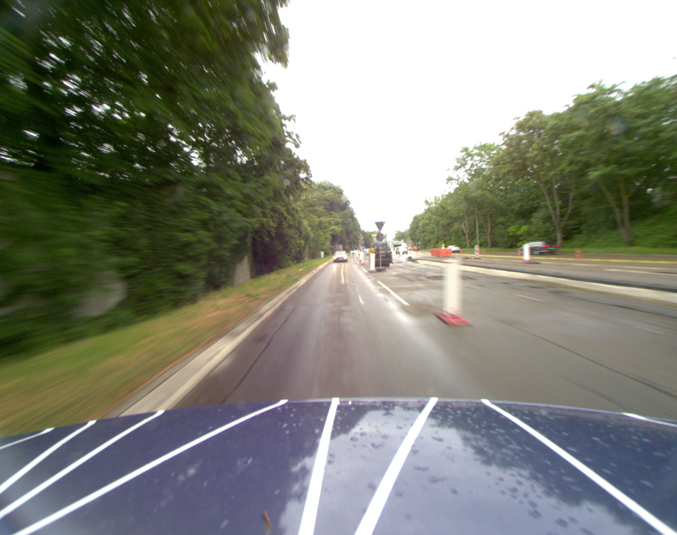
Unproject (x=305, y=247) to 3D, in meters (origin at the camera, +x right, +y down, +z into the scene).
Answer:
(-4.20, -2.51, 35.98)

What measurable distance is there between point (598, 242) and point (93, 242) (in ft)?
126

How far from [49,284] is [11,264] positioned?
0.86m

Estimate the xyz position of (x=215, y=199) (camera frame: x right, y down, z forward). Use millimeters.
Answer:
(-4151, -2287, 9654)

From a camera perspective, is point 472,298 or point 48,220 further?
point 472,298

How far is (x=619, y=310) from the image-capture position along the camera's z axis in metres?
7.13

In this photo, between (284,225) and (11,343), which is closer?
(11,343)

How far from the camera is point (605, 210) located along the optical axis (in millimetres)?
27400

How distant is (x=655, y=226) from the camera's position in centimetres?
2469

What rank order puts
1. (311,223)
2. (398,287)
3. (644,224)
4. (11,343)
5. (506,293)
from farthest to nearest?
(311,223) > (644,224) > (398,287) > (506,293) > (11,343)

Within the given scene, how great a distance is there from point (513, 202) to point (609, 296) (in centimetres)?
3909

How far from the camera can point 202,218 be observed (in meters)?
8.98

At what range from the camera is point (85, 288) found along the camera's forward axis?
713 cm

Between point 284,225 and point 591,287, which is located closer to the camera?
point 591,287

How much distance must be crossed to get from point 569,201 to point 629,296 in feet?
123

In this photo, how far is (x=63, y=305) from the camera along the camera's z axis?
6.53m

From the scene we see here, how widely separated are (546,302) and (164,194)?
11763 millimetres

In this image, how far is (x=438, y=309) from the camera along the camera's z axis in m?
7.86

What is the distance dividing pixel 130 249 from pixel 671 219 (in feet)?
123

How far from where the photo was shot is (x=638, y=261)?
1902 cm

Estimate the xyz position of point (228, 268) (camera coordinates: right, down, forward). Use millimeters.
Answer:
(-5871, 55, 15547)

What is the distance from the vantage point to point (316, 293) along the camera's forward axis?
37.4ft

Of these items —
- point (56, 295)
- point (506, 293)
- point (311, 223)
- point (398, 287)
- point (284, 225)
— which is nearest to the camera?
point (56, 295)
